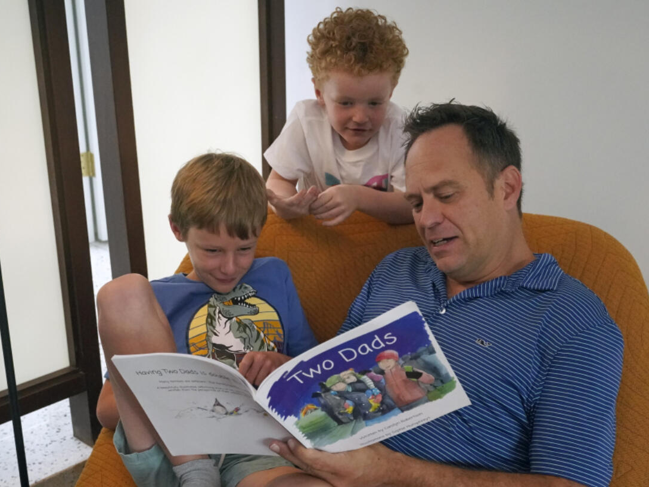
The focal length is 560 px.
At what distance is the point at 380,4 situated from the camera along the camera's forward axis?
7.40ft

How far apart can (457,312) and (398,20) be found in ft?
4.80

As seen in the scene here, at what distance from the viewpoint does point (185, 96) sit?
2.40 m

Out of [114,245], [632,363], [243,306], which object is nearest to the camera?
[632,363]

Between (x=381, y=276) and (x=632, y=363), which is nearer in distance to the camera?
(x=632, y=363)

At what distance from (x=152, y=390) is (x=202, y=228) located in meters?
0.43

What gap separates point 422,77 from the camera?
2.17 m

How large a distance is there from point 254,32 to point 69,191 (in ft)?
3.68

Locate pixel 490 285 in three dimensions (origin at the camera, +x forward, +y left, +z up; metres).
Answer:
(1.15, -0.34, -0.09)

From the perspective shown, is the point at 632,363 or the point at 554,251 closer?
the point at 632,363

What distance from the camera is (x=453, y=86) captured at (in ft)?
6.85

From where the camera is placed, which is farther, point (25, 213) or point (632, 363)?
point (25, 213)

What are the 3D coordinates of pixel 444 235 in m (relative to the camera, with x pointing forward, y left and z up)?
(1.16, -0.25, 0.02)

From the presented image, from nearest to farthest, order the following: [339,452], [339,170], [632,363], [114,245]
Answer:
[339,452] < [632,363] < [339,170] < [114,245]

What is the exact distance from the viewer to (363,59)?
152 cm

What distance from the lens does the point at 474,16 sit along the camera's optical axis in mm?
1989

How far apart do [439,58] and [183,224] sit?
1.30m

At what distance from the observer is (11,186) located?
188 cm

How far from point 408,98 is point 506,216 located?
3.87 ft

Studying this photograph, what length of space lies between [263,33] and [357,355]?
2.00 meters

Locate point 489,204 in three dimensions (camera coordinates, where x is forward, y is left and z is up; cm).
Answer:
(115, -34, 8)

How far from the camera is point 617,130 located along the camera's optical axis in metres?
1.73

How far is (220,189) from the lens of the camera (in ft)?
4.03
